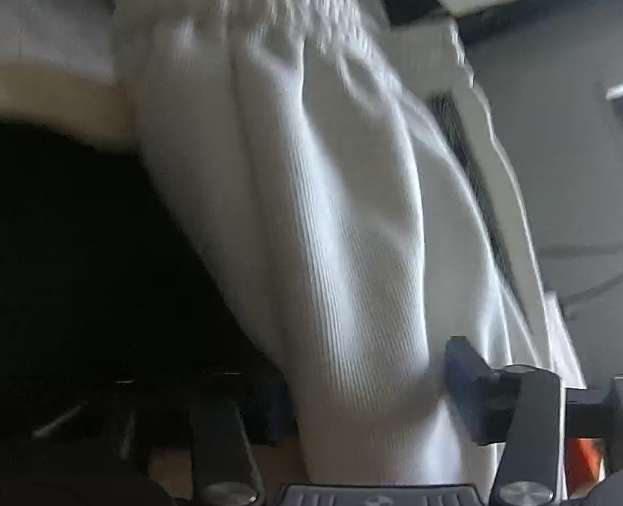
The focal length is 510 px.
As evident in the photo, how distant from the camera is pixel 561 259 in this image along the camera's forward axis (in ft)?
4.331

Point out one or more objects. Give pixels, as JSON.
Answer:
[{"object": "black cloth", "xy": [3, 264]}]

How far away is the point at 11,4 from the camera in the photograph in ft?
2.665

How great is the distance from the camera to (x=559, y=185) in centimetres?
143.2

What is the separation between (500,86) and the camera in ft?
4.978

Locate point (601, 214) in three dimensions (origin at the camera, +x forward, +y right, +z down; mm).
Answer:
(1368, 888, -112)

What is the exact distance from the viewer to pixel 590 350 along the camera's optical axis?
136.4 centimetres

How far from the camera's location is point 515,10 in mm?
1396

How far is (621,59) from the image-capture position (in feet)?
4.311

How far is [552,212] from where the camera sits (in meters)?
1.439
